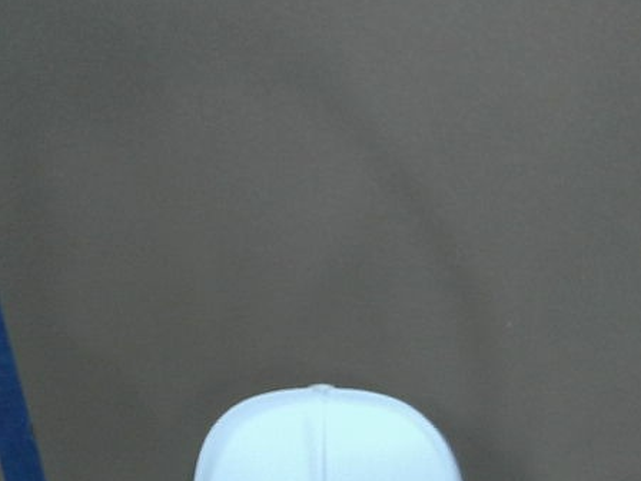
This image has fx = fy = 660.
Find the depth of the spot at column 492, row 358. Give it in meters. Answer in a sentence. The distance between the lens and the spot at column 492, row 358 is 0.15 metres.
Say the depth of the spot at column 368, row 315. Give it in meters. Answer in a sentence. The spot at column 368, row 315 appears at a camera distance of 0.15 metres.
What distance is there between the spot at column 368, row 315 and the spot at column 621, row 153? Give it in meters. Answer in a sentence. Taking depth into account, the spot at column 368, row 315 and the spot at column 621, row 153 are 0.06 metres apart.
